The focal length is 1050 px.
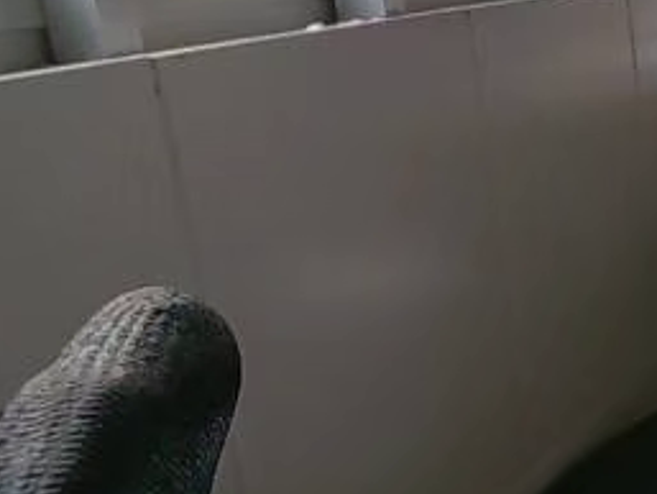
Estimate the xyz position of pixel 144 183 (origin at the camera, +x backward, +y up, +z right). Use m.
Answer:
(-0.341, 0.020, -0.058)

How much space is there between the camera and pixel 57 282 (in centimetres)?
31.6

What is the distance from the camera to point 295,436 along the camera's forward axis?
0.398m

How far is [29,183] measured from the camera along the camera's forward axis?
30.8 cm

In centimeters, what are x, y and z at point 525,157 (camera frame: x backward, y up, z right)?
(-53.9, 4.7, 10.3)

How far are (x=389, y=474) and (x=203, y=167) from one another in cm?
16.4

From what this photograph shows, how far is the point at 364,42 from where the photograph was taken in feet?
1.414

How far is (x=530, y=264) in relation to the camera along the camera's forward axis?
54.4 cm

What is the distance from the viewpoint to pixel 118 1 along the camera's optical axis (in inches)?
15.97

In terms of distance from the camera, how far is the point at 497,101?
1.699 feet

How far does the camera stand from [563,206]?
1.890 feet

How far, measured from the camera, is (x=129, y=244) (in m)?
0.337

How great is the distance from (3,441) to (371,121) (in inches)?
14.52

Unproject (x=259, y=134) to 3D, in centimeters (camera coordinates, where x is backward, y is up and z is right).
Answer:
(-38.2, 4.1, -2.5)
